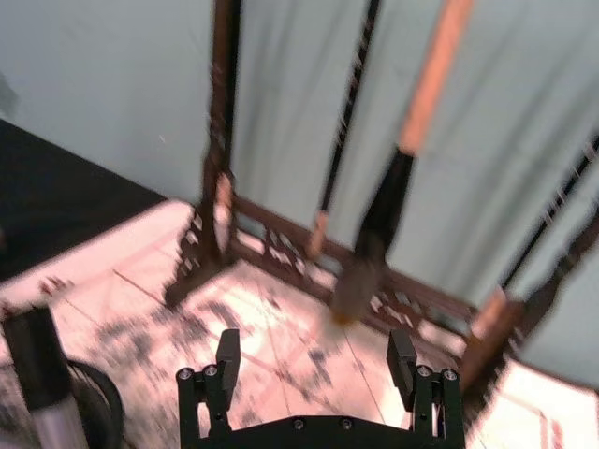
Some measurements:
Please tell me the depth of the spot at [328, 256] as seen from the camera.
Approx. 273 mm.
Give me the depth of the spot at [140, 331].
Approx. 312 mm.
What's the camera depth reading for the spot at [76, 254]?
Approx. 374 mm.
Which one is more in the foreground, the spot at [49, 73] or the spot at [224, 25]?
The spot at [224, 25].
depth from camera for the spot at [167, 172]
Approx. 479 mm.
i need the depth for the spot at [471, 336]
Approx. 233 mm.
